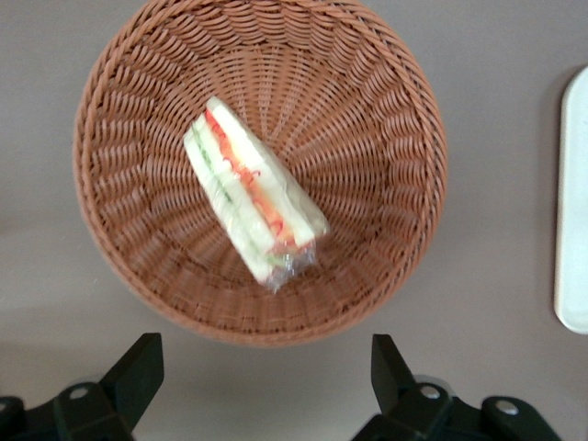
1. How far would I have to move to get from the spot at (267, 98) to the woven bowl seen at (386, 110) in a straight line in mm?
99 mm
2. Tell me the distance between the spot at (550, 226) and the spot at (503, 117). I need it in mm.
121 mm
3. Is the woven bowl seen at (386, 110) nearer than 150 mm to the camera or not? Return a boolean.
false
